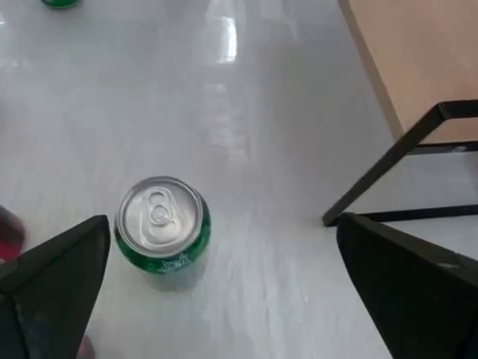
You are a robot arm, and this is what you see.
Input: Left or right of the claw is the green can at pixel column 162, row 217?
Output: left
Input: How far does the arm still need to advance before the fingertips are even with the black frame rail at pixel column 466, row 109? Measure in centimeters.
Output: around 7.9cm
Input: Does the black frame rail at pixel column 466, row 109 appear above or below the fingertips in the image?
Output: above
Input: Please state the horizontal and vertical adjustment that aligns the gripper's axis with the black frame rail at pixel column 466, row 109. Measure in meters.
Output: 0.137m to the right / 0.031m up
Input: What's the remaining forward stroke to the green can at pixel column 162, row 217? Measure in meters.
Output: around 0.088m
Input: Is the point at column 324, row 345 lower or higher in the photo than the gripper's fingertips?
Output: lower
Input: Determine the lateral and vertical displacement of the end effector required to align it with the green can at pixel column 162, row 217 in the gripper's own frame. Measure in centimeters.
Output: 3.0cm to the left / 3.9cm down
